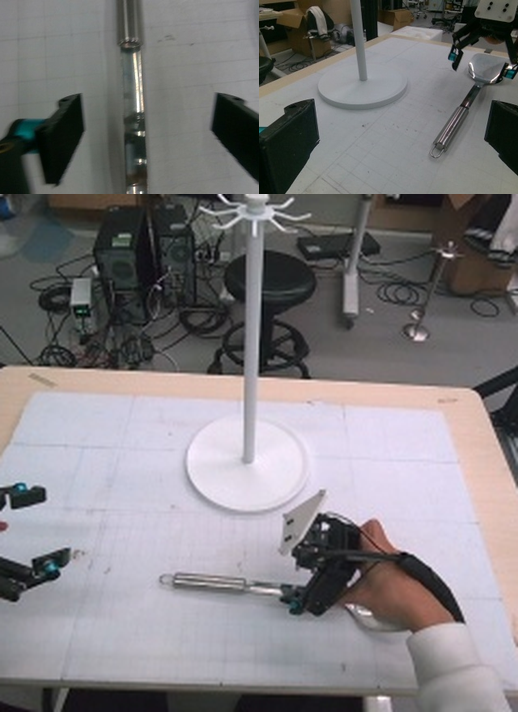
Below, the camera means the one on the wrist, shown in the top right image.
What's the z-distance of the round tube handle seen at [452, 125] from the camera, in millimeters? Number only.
289
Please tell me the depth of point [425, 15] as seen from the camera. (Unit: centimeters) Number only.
421.5
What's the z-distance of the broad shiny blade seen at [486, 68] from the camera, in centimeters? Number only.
45.7
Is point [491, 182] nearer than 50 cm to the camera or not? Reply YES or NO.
YES.
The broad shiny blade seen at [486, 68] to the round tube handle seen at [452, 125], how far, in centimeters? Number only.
25.3
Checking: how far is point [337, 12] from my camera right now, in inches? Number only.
95.7
